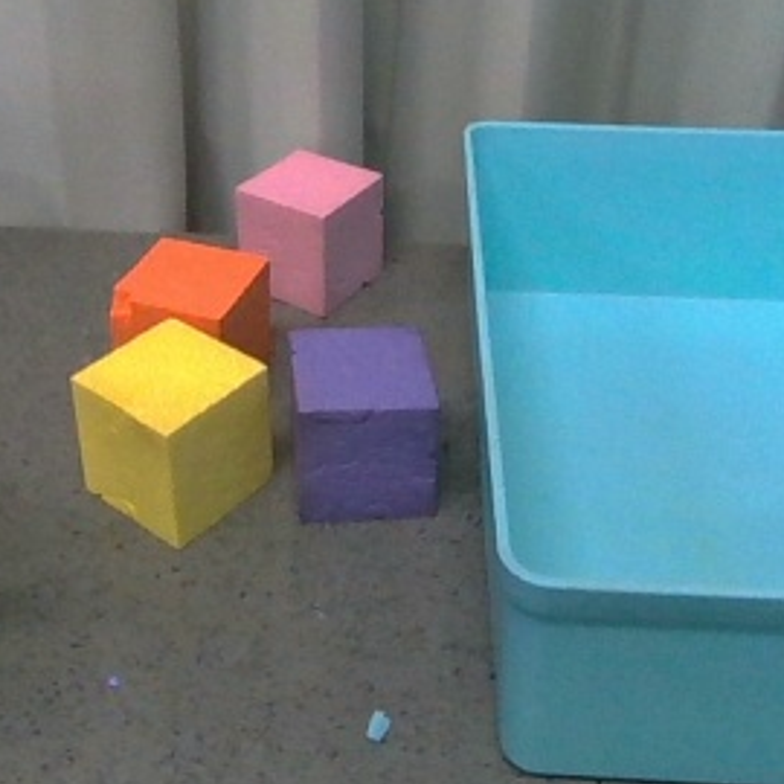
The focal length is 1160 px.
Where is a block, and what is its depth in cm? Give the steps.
Location: (172, 410)
Edge pixels: (119, 347), (234, 507)
Span in the image = sqrt((234 - 119)^2 + (507 - 347)^2) = 197 px
Real span: about 8.4 cm
Depth = focal length * real span / span in the image = 1160 * 8.4 / 197 = 49.5 cm
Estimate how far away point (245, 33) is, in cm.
67.5
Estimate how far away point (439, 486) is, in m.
0.511
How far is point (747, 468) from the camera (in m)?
0.518
